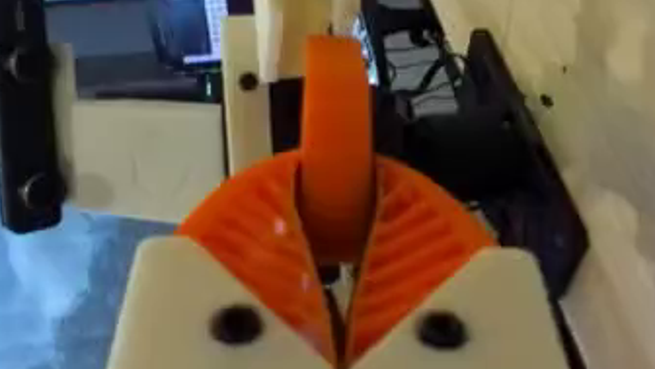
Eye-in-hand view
Q: From this vantage point, how far off is pixel 636,336?
A: 37.6 cm, roughly.
Q: So how far away from us is pixel 537,108 in this picture?
A: Estimated at 46.2 cm.
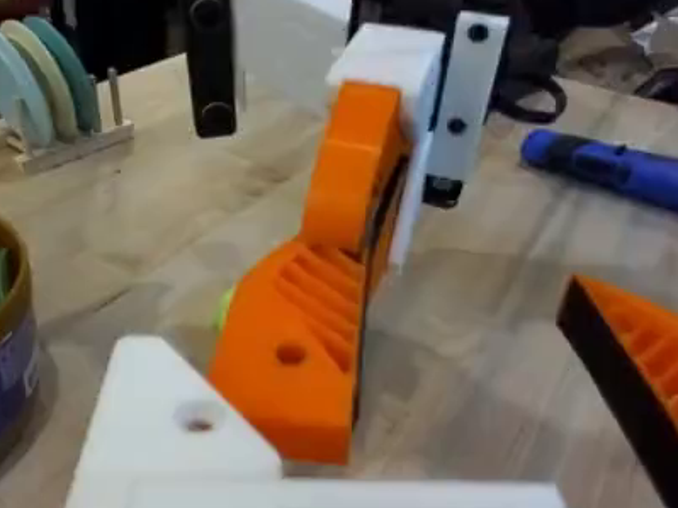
Q: From this vantage point, how far off is pixel 31,50?
A: 52.9 cm, roughly.
Q: So how far away from us is pixel 549,432 in this picture?
A: Estimated at 37.8 cm.
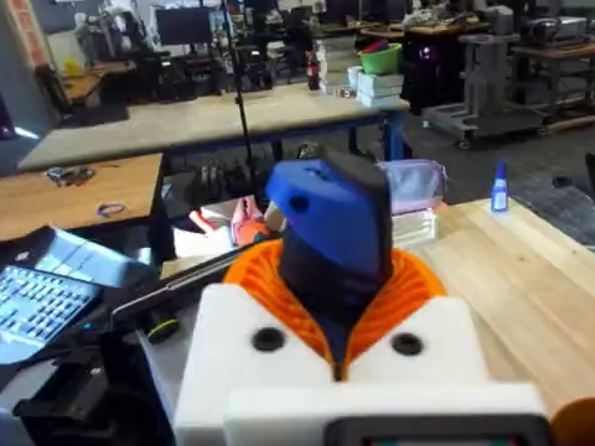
Q: From this vantage point, how far off is pixel 579,285?
A: 70.1 cm, roughly.
Q: So how far away from us is pixel 109,377 in this picture?
A: Estimated at 34.7 cm.
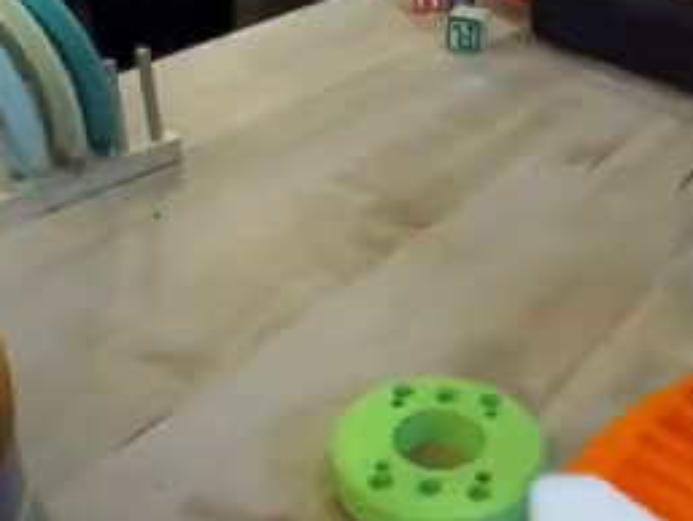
Q: From this vantage point, how far off is pixel 397,392?
A: 42.6 cm, roughly.
Q: So how far away from us is pixel 389,354 in this picture?
A: Estimated at 48.1 cm.
